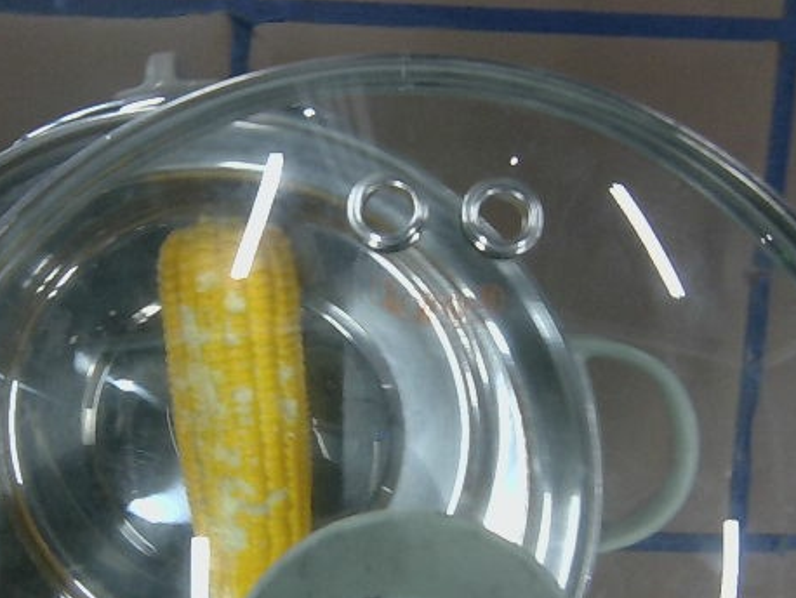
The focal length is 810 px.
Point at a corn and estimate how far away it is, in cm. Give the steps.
Position in the image: (232, 329)
Edges: (174, 425), (306, 412)
Span in pixels = √((306 - 174)² + (425 - 412)²) = 133 px
Real span ≈ 4.7 cm
Distance = focal length · real span / span in pixels = 810 · 4.7 / 133 = 28.6 cm
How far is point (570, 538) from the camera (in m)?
0.277
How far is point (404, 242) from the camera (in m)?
0.236
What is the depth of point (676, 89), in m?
0.356
